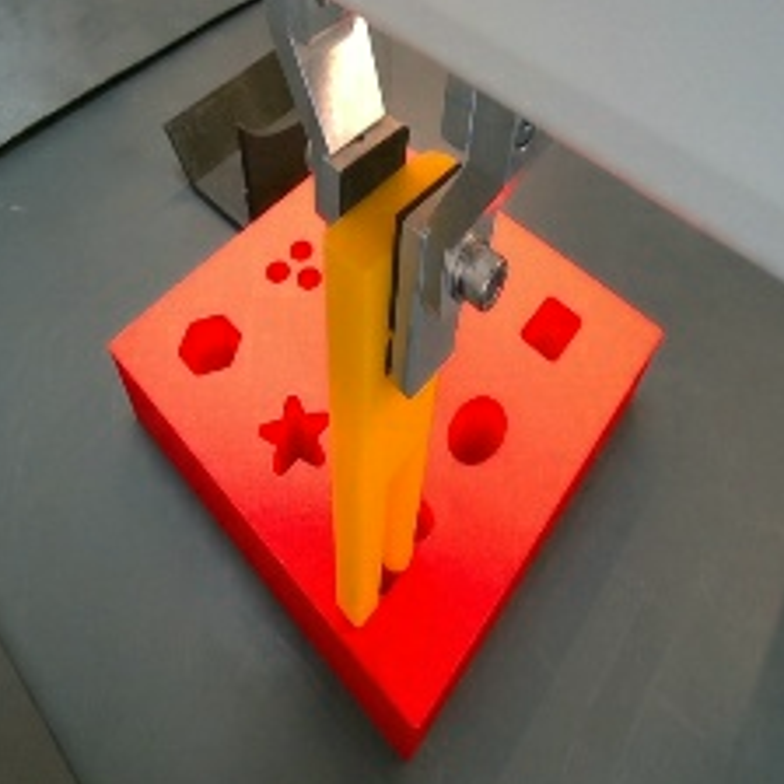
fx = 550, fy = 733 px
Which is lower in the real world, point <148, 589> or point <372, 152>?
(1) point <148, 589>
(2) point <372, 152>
1
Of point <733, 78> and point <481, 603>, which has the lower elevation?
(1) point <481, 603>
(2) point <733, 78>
1
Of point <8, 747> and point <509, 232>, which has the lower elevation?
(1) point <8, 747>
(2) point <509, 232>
1
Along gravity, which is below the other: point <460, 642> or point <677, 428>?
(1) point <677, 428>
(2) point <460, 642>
1
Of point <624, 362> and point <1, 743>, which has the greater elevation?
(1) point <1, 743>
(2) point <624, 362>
2
